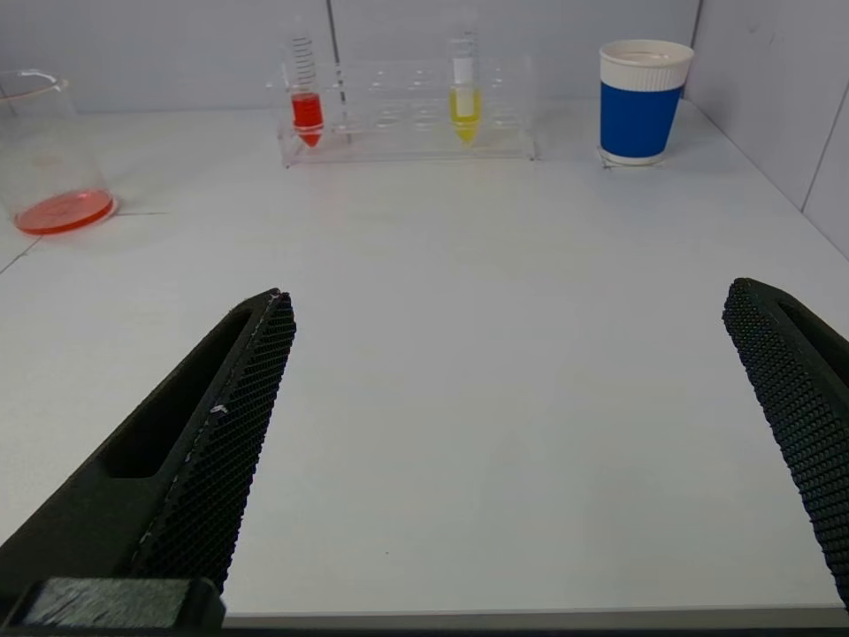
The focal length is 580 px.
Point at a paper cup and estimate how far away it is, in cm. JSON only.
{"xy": [647, 73], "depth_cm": 46.0}
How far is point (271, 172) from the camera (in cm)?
52.9
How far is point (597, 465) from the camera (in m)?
0.264
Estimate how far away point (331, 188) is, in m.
0.502
